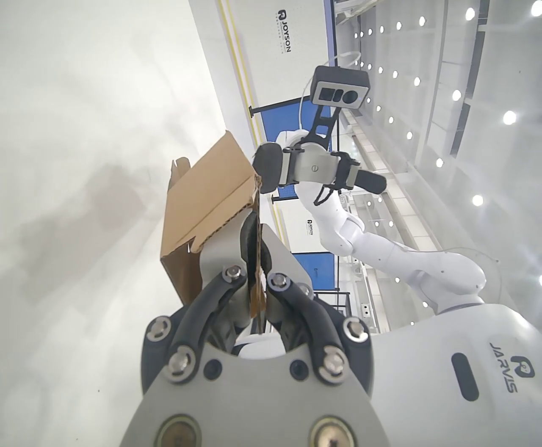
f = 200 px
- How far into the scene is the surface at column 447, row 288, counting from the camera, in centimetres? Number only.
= 44
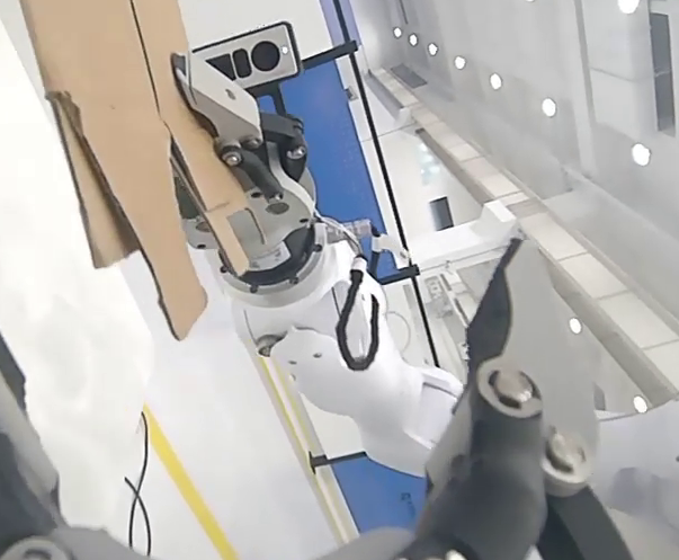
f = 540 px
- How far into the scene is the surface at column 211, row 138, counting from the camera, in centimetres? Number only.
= 22
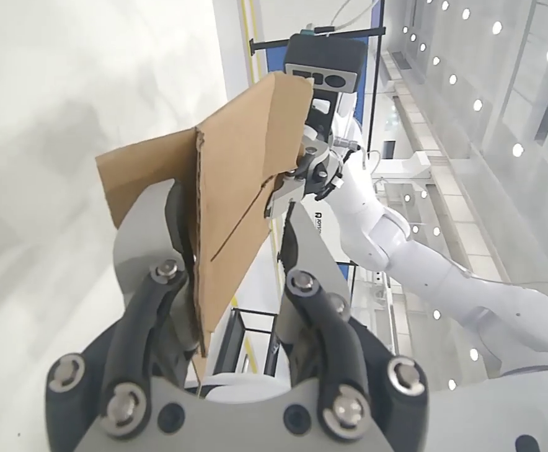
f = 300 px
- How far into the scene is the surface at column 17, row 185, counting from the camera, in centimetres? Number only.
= 18
